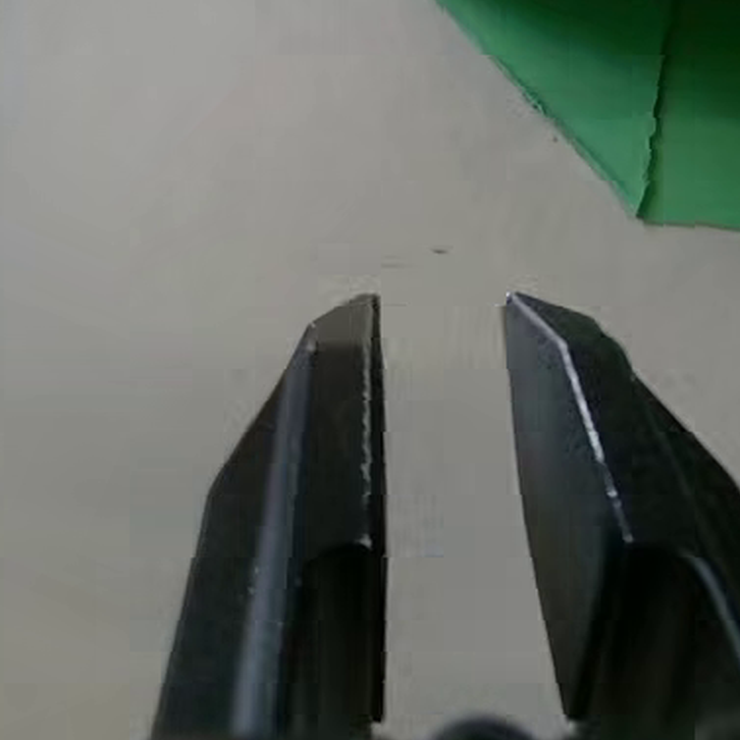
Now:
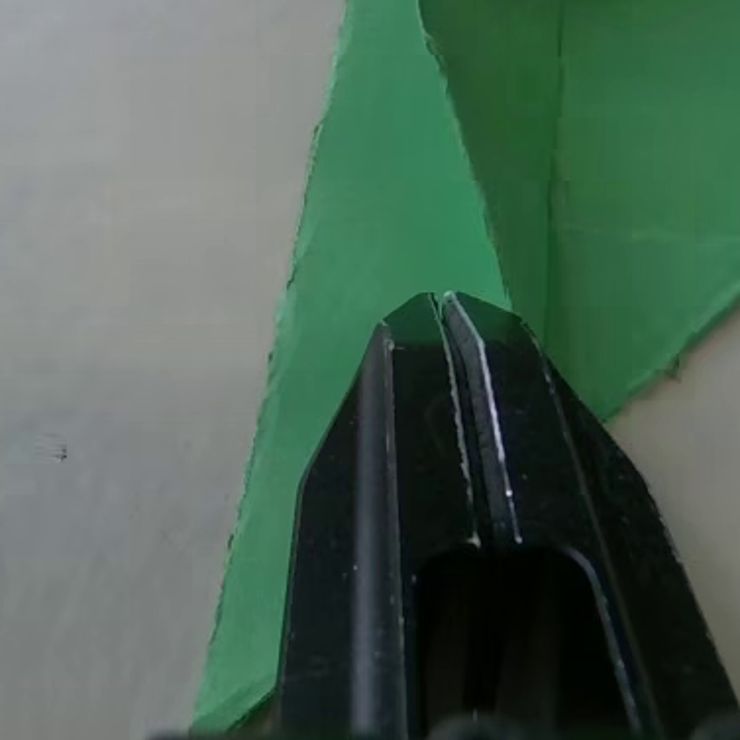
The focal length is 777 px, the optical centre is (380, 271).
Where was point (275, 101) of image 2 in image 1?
out of view
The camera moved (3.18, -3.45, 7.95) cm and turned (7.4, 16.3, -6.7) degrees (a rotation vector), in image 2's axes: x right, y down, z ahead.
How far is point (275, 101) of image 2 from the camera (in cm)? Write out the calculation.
Match in image 1: out of view, so can't triangulate
Depth by eye: about 12.5 cm
